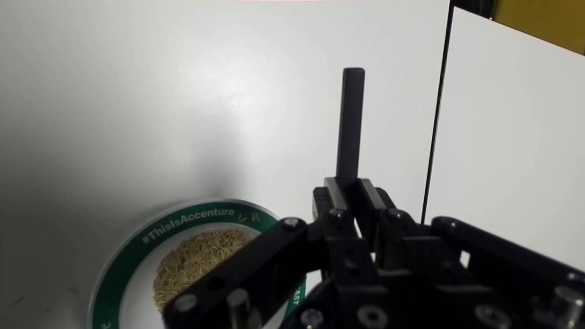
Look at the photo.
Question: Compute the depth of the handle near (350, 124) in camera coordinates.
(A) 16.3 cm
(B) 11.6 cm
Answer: A

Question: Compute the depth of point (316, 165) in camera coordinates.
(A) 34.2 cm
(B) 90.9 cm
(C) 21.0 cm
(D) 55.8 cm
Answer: A

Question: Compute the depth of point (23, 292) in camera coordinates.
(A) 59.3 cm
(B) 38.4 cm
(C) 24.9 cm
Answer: C

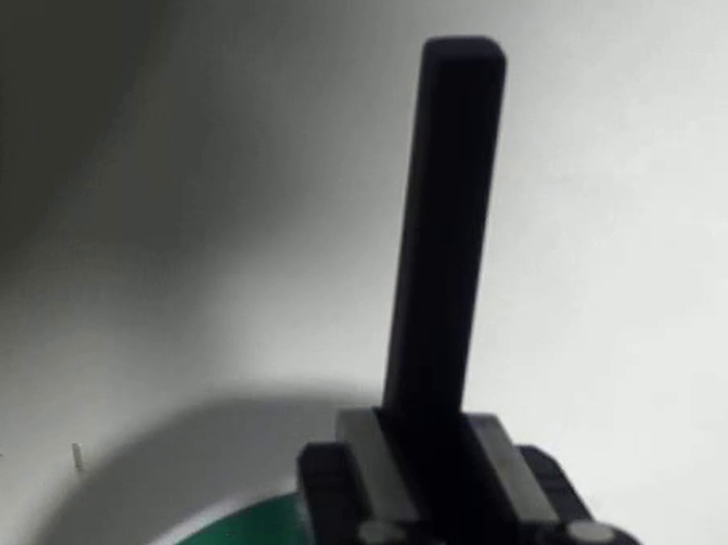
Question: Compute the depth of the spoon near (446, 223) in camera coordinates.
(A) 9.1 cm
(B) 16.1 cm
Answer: B

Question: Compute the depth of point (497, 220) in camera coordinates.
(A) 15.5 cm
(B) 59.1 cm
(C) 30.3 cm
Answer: C

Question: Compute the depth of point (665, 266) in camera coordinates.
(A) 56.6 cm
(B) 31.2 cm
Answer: B

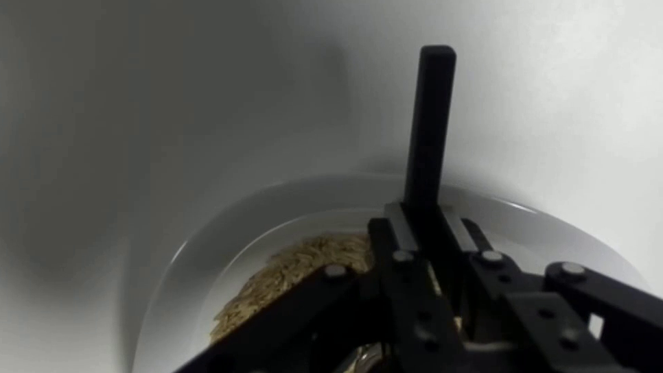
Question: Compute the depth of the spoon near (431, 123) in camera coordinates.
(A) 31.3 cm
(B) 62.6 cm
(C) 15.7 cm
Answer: C

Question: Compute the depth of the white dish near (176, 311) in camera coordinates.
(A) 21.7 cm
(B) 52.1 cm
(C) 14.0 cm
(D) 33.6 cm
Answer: A

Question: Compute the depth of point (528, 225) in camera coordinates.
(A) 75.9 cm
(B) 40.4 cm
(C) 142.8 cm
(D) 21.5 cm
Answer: D

